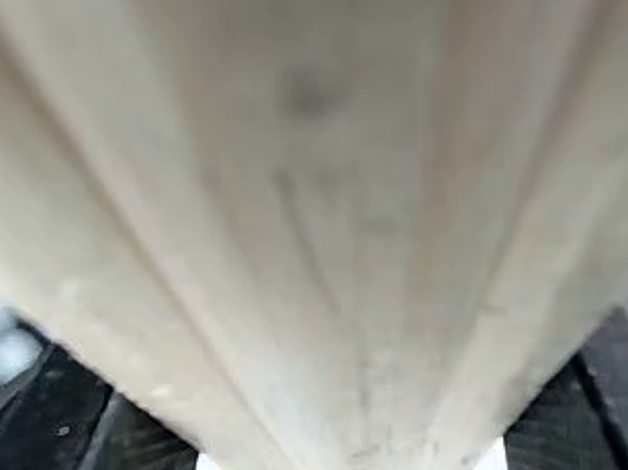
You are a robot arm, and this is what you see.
What distance is the surface at (x=260, y=90) from the camera at (cm)? Answer: approximately 3.8 centimeters
Estimate how far from the lens the surface at (x=379, y=191) is. (in cm) Answer: approximately 4.5 centimeters
Tell me the distance from the viewpoint to the surface at (x=277, y=152). (in cm) Answer: approximately 4.2 centimeters
What's the depth to the surface at (x=328, y=415) (cm)? Answer: approximately 6.6 centimeters
distance from camera to the surface at (x=78, y=356) (cm)? Answer: approximately 6.6 centimeters
Where along the depth axis is the surface at (x=577, y=313), counting from the camera (cm)? Answer: approximately 6.0 centimeters
